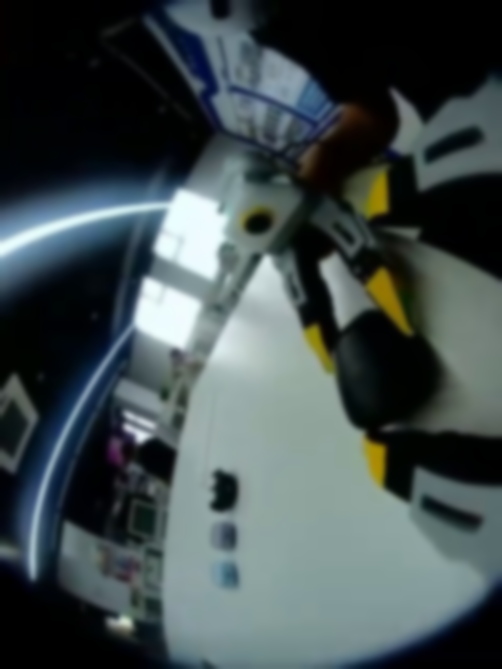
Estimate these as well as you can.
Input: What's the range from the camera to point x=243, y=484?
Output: roughly 25.9 cm
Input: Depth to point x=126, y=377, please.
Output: roughly 595.6 cm
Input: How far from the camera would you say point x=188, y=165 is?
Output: roughly 359.2 cm
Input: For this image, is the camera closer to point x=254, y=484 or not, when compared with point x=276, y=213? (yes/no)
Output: no
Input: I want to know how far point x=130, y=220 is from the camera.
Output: roughly 309.6 cm
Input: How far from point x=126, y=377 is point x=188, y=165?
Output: roughly 628.1 cm
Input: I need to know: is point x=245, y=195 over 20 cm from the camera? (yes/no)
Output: no
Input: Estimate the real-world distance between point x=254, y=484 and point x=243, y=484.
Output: roughly 3.7 cm
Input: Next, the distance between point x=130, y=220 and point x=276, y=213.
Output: roughly 426.8 cm
